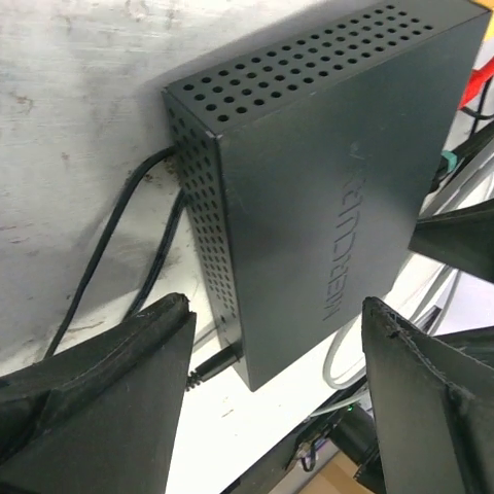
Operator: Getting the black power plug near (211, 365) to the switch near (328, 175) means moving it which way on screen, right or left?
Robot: Right.
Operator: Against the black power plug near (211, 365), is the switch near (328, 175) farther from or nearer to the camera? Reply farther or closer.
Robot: Closer.
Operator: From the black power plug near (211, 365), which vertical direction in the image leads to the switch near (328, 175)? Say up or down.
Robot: Up.
